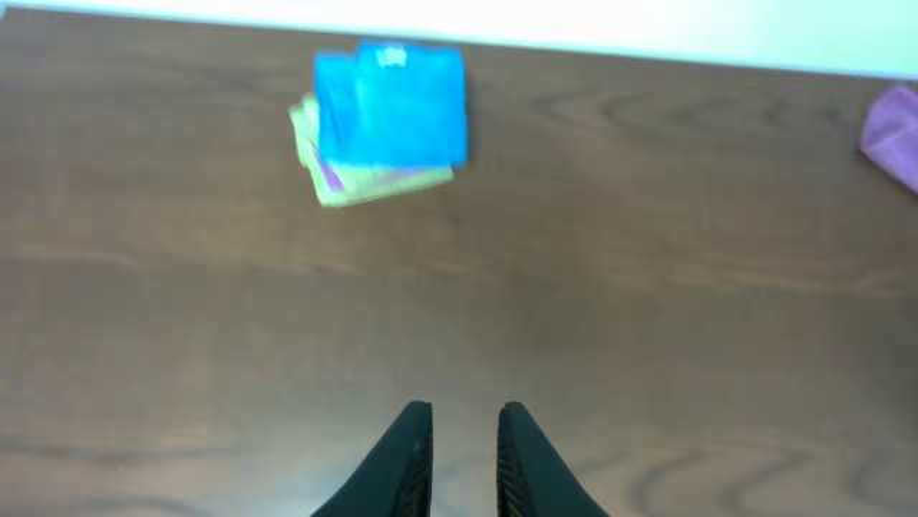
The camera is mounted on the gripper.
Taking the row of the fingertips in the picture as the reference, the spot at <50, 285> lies above it.
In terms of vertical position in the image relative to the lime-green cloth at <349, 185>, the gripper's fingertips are further down.
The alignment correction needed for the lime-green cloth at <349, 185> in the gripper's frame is 122mm left and 77mm down.
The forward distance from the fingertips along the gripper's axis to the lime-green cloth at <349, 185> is 412mm.
